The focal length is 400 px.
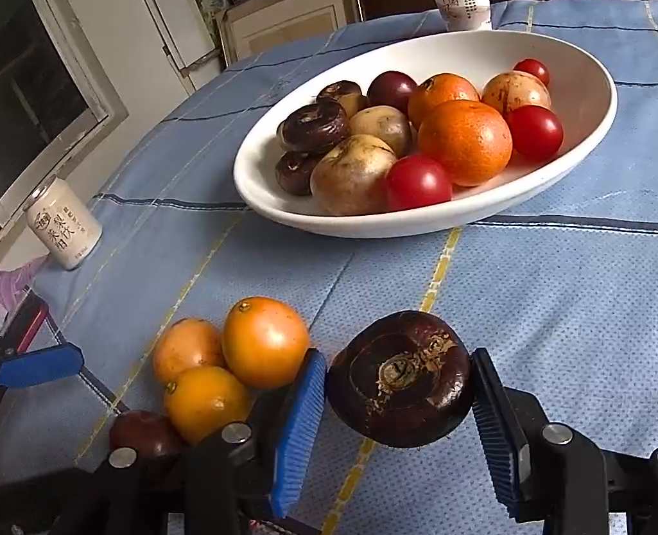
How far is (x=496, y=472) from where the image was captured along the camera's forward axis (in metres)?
0.077

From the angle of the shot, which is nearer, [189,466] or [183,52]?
[189,466]

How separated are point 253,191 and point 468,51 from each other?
0.225 metres

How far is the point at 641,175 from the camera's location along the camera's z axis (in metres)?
0.161

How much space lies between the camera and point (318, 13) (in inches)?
46.54

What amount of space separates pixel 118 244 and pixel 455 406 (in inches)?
14.22

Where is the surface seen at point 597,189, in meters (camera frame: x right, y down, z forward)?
(0.138, -0.041, 0.169)

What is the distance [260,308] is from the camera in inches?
6.26

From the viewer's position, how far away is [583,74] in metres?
0.197

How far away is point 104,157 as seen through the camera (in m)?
1.229

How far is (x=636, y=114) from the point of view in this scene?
19.1 cm

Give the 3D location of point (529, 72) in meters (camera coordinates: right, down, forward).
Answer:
(0.131, -0.134, 0.218)

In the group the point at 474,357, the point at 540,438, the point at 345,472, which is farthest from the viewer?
the point at 345,472

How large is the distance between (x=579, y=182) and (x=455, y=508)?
0.172m

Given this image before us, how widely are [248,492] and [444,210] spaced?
0.403 ft

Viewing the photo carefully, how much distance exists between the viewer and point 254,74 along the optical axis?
1.872ft

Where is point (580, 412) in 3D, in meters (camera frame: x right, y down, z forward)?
(0.085, 0.052, 0.111)

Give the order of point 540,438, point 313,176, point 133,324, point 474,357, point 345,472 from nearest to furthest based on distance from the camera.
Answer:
point 540,438 → point 474,357 → point 345,472 → point 313,176 → point 133,324

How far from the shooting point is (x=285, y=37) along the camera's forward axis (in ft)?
4.239

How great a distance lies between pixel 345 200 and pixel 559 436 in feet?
0.472

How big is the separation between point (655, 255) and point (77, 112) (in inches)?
63.53

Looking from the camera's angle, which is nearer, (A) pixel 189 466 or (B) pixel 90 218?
(A) pixel 189 466
